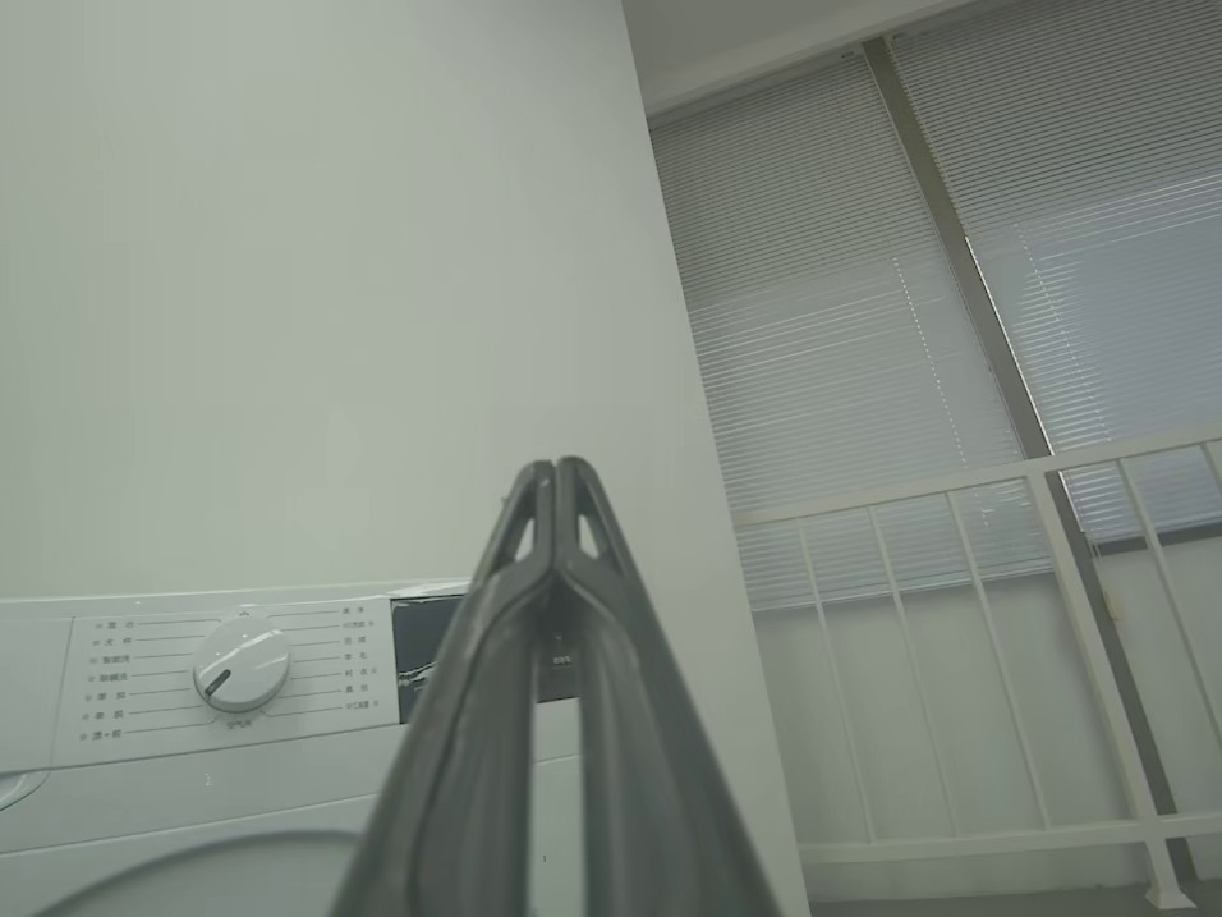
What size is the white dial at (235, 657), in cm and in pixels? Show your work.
Real span ≈ 5.4 cm
Edges: (214, 631), (269, 699)
Span in the image = sqrt((269 - 214)^2 + (699 - 631)^2) = 87 px
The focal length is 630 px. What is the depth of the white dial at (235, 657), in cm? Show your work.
Distance from the camera = focal length * real span / span in the image = 630 * 5.4 / 87 = 39.1 cm
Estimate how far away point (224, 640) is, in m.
0.386
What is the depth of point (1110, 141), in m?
1.695
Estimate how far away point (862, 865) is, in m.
1.648
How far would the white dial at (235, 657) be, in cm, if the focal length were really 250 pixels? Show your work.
Distance from the camera = focal length * real span / span in the image = 250 * 5.4 / 87 = 15.5 cm
